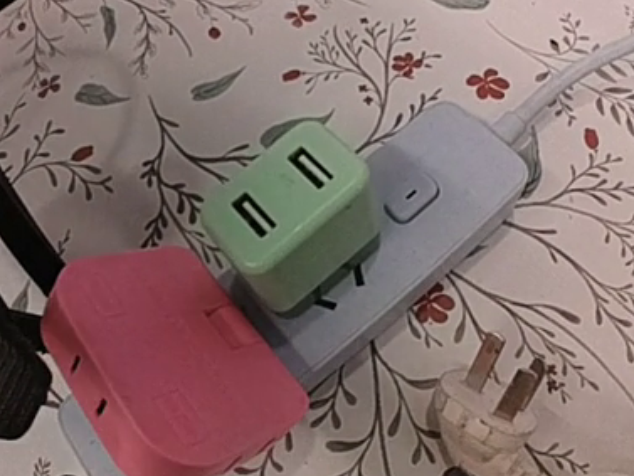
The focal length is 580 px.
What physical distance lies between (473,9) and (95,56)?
0.616 feet

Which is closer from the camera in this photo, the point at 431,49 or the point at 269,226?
the point at 269,226

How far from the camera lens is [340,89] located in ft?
0.772

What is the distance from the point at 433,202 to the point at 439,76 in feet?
0.255

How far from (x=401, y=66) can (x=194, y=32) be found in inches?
4.03

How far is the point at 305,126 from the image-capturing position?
14.4cm

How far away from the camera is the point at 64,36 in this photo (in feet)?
0.910

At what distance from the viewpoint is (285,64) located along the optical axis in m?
0.245

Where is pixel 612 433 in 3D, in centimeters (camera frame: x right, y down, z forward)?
(10.0, 6.5, 16.9)

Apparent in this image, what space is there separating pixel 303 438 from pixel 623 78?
194 millimetres

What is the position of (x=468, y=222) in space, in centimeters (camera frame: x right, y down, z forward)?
(4.7, -0.4, 17.5)

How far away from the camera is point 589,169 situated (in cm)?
20.6

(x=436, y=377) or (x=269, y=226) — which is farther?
(x=436, y=377)

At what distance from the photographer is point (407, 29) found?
0.797 ft

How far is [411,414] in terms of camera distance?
7.17 inches

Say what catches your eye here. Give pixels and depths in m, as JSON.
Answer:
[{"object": "power strip", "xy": [443, 170], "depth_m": 0.183}, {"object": "pink plug", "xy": [174, 380], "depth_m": 0.129}]

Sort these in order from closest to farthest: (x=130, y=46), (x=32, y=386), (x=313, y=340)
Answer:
1. (x=32, y=386)
2. (x=313, y=340)
3. (x=130, y=46)

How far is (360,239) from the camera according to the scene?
6.18 inches
